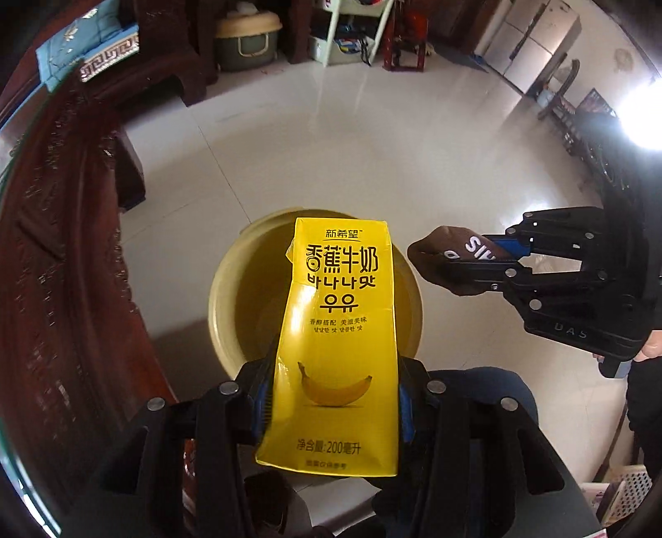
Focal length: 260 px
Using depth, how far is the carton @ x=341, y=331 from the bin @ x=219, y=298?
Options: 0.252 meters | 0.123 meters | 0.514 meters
0.252 meters
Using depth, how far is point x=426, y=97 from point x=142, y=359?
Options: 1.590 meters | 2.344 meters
1.590 meters
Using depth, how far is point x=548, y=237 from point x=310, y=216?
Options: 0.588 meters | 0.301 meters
0.301 meters
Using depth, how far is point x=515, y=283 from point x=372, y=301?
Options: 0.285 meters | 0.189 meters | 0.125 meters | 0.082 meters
0.082 meters
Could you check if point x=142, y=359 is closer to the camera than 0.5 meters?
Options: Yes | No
Yes
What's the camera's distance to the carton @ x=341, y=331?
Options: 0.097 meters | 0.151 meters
0.097 meters
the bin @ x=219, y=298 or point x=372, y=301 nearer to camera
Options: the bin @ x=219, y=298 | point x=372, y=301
point x=372, y=301
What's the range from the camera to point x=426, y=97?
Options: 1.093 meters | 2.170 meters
1.093 meters
